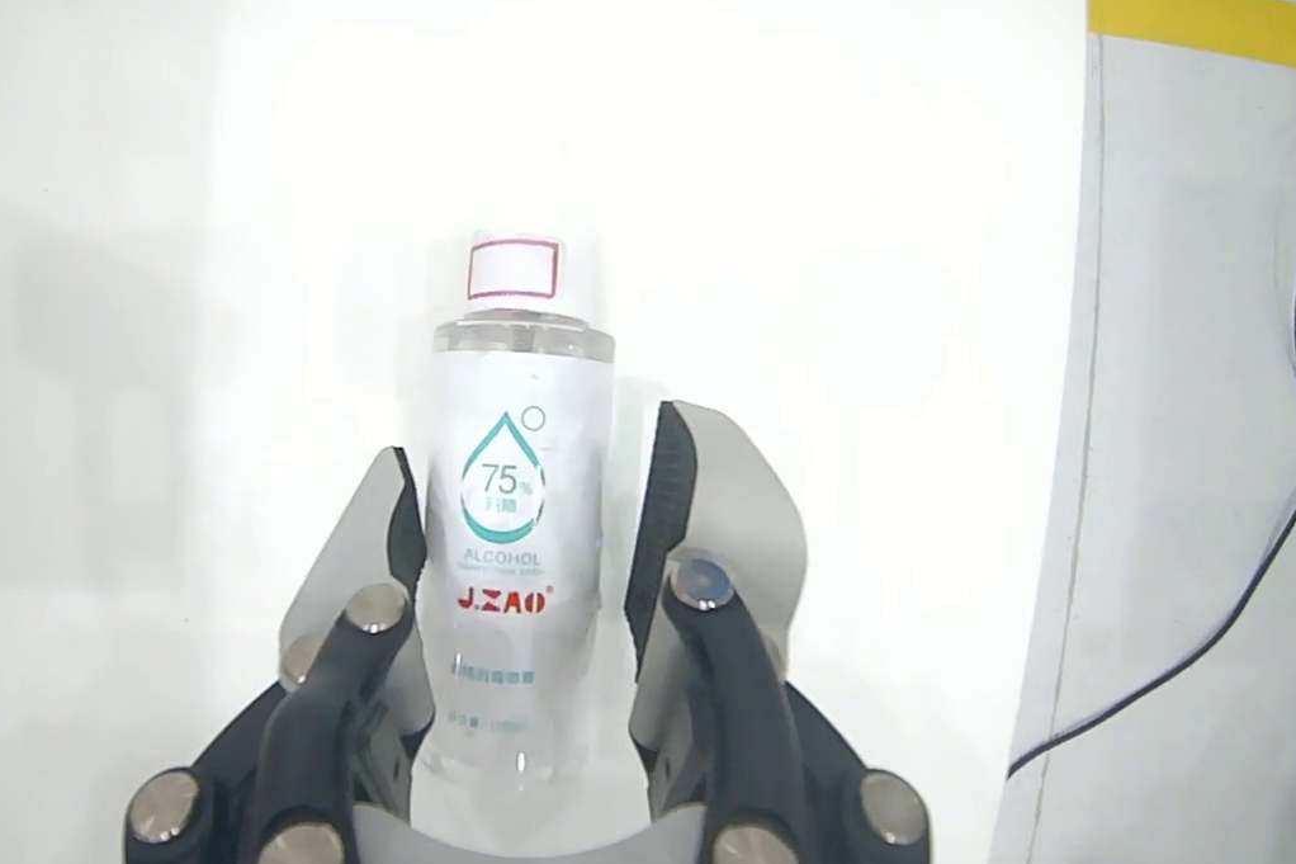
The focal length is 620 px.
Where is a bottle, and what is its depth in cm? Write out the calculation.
Pixel: (521, 395)
Edge pixels: (426, 503), (600, 513)
Apparent size = √((600 - 426)² + (513 - 503)²) = 174 px
Actual size ≈ 3.3 cm
Depth = focal length · actual size / apparent size = 620 · 3.3 / 174 = 11.8 cm
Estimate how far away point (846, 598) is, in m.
0.17
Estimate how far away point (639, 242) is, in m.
0.18
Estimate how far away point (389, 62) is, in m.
0.18
